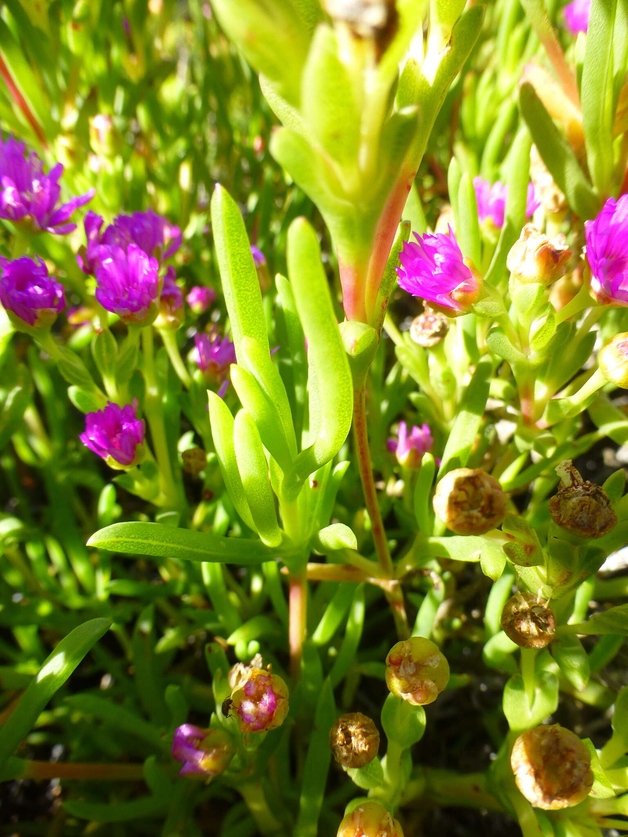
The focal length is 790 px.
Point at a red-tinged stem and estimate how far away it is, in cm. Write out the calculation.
Location: (376, 511)
Edge pixels: (356, 391), (401, 637)
Size in pixels = √((401 − 356)² + (637 − 391)²) = 250 px
Real size ≈ 3.4 cm
Distance = focal length × real size ÷ size in pixels = 790 × 3.4 ÷ 250 = 10.7 cm
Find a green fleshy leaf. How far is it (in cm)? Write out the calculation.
Location: (320, 356)
Edge pixels: (302, 218), (325, 462)
Size in pixels = √((325 − 302)² + (462 − 218)²) = 245 px
Real size ≈ 2.6 cm
Distance = focal length × real size ÷ size in pixels = 790 × 2.6 ÷ 245 = 8.4 cm
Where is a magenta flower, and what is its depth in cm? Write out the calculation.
Location: (128, 235)
Edge pixels: (81, 248), (180, 231)
Size in pixels = √((180 − 81)² + (248 − 231)²) = 100 px
Real size ≈ 1.7 cm
Distance = focal length × real size ÷ size in pixels = 790 × 1.7 ÷ 100 = 13.4 cm
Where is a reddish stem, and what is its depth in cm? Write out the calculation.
Location: (297, 620)
Edge pixels: (294, 682), (303, 567)
Size in pixels = √((303 − 294)² + (682 − 567)²) = 115 px
Real size ≈ 1.7 cm
Distance = focal length × real size ÷ size in pixels = 790 × 1.7 ÷ 115 = 11.7 cm
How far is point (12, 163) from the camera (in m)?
0.130
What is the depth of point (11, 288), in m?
0.114
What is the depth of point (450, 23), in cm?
8.8
